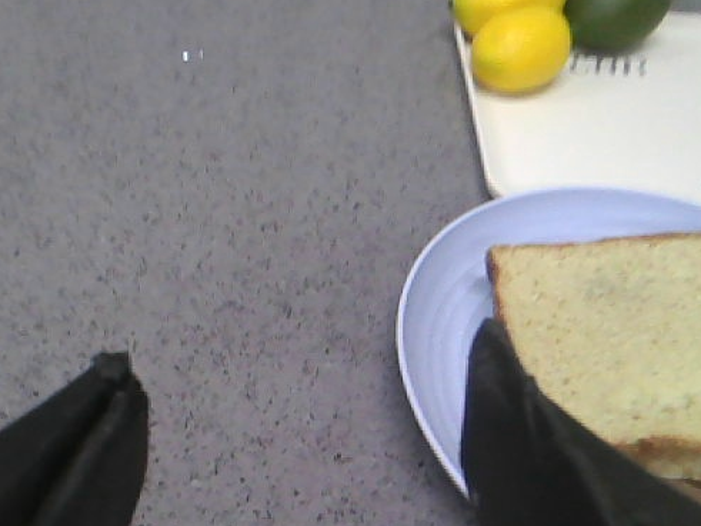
(1) Find how much deeper the point at (501, 55) is than the point at (99, 392) in this image. Report lengths in mm. A rough figure will do.
Solution: Roughly 371 mm.
(2) Find how much deeper the point at (339, 5) is than the point at (146, 405) in this image. Report lengths in mm. A rough figure will do.
Solution: Roughly 473 mm.
(3) Find how much deeper the point at (10, 296) is than the point at (66, 403) in this image. Report lengths in mm. A rough figure will do.
Solution: Roughly 248 mm.
(4) What is the true 3D distance from the point at (10, 296) to the point at (99, 392)? Report lengths in mm. A rough figure will do.
Solution: Roughly 277 mm in a straight line.
(5) How far back from the lens is the point at (596, 65)? Report lengths in mm. A rough figure will do.
Solution: The camera is 526 mm from the point at (596, 65).
(6) How much distance lies between the point at (339, 5) and the point at (501, 55), point to point? Report lengths in mm. A rough figure will do.
Solution: Looks like 177 mm.
